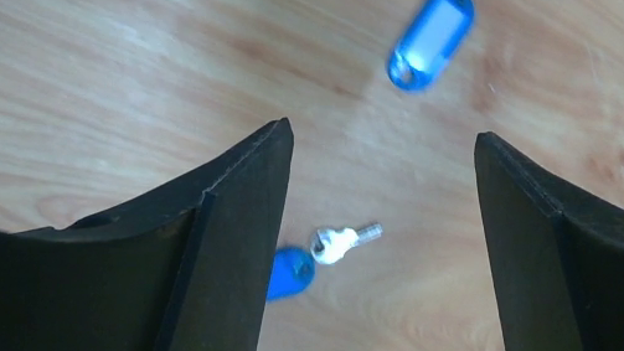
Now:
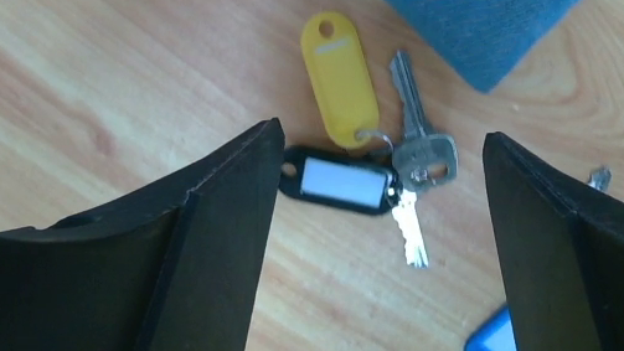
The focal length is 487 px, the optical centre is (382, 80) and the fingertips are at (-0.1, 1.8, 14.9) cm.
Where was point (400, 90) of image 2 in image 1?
out of view
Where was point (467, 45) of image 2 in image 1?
out of view
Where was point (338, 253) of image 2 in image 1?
out of view
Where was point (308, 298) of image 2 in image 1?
[220, 38]
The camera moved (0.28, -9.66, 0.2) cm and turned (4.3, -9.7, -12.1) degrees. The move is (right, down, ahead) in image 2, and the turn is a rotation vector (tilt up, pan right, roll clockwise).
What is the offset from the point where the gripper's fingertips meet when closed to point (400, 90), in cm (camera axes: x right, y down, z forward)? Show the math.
In image 1: out of view, so can't triangulate
Depth by eye: about 17.7 cm
Right of the camera = (x - centre x) * depth / focal length = (400 - 382) * 17.7 / 487 = 0.7 cm
Down from the camera = (y - centre y) * depth / focal length = (90 - 80) * 17.7 / 487 = 0.4 cm
From the fingertips = (right, down, depth) - fingertips = (0.7, 0.4, 17.7) - (-0.1, 1.8, 14.9) = (0.8, -1.4, 2.8) cm
Between the fingers? no
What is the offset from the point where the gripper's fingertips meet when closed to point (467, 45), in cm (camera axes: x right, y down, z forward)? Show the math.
In image 1: out of view, so can't triangulate
Depth by eye: about 15.9 cm
Right of the camera = (x - centre x) * depth / focal length = (467 - 382) * 15.9 / 487 = 2.8 cm
Down from the camera = (y - centre y) * depth / focal length = (45 - 80) * 15.9 / 487 = -1.1 cm
From the fingertips = (right, down, depth) - fingertips = (2.8, -1.1, 15.9) - (-0.1, 1.8, 14.9) = (2.9, -2.9, 1.0) cm
Between the fingers? no
